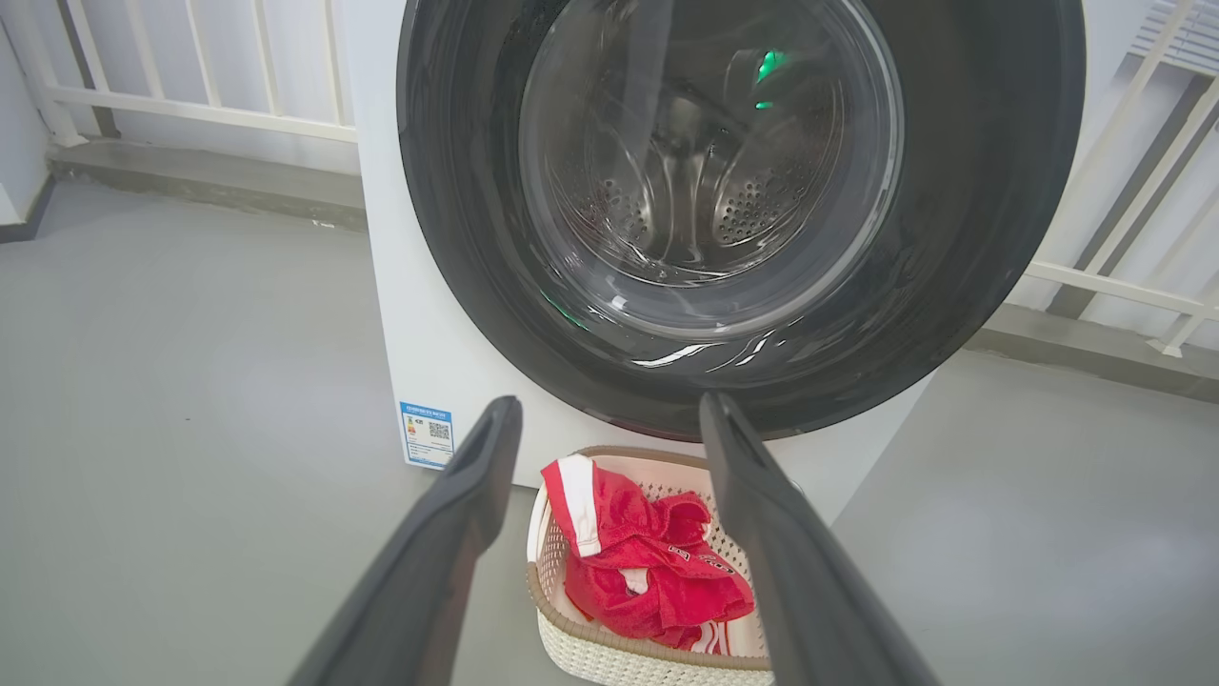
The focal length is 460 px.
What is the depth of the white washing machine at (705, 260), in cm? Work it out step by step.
True size ≈ 58.6 cm
Edges: (374, 260), (1028, 260)
Size in pixels = 1028 - 374 = 654 px
Depth = focal length * true size / size in pixels = 460 * 58.6 / 654 = 41.2 cm
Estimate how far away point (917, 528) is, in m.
0.761
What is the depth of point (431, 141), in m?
0.387
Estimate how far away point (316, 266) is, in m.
1.176
